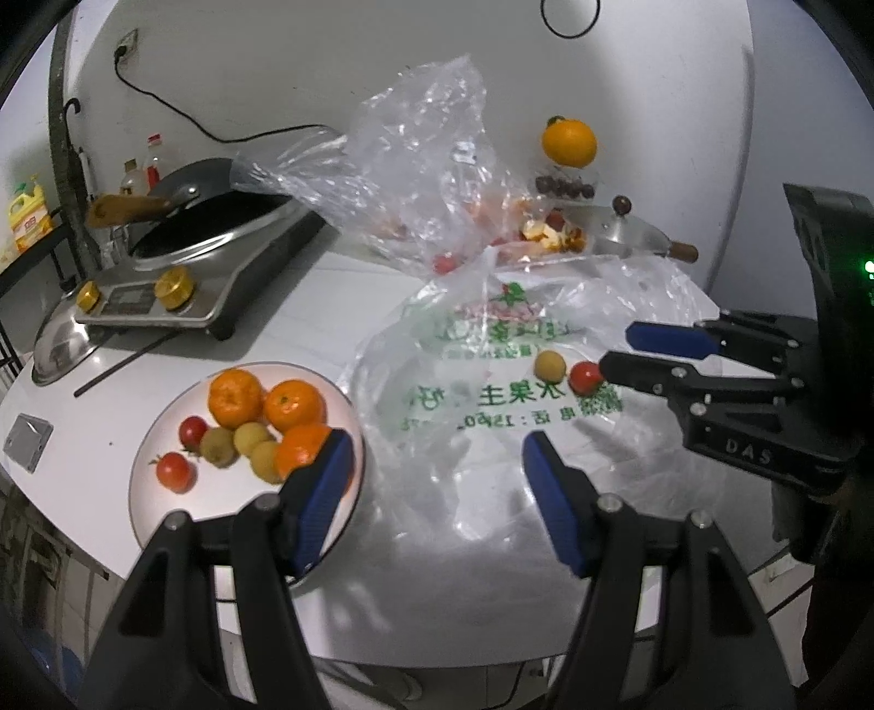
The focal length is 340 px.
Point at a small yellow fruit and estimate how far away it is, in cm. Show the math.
Location: (549, 365)
Opposite edges: (534, 359), (565, 375)
Span in pixels = sqrt((565 - 534)^2 + (375 - 359)^2) = 35 px
Actual span ≈ 2.8 cm
Depth = focal length * actual span / span in pixels = 340 * 2.8 / 35 = 27.2 cm
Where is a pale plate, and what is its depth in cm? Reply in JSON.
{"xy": [164, 503], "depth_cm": 15.7}
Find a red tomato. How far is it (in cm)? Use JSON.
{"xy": [586, 377], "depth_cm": 24.1}
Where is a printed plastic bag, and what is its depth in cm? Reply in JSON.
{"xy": [465, 394], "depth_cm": 25.6}
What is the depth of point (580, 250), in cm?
40.8
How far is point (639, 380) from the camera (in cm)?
14.3
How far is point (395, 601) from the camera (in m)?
0.140
